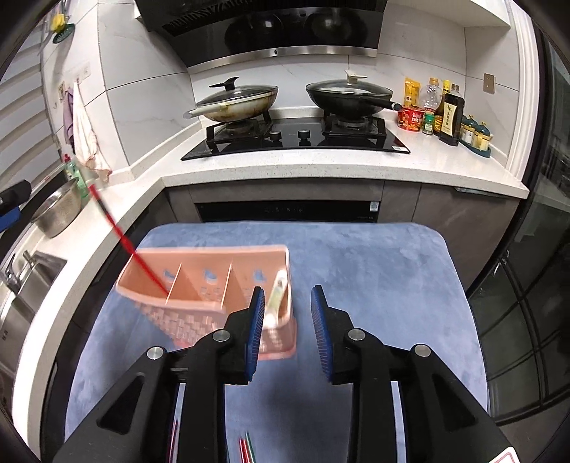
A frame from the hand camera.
### In terms of distance from the camera, does the mat @ column 374, row 285 exceed the spot at column 146, row 177?
no

### what depth is the spot at column 345, row 250 at
In cm, please.
Approximately 38.6 centimeters.

### Could you estimate how far the spot at column 274, row 57 is from the camera? In cm, please.
Estimated at 76.8 centimeters.

### Which one is more in the foreground, the spot at column 283, row 197 or the spot at column 179, row 363?
Should be the spot at column 179, row 363.

### What depth would a depth sensor at the camera report for the spot at column 177, row 337? In cm, please.
The depth is 24.6 centimeters.

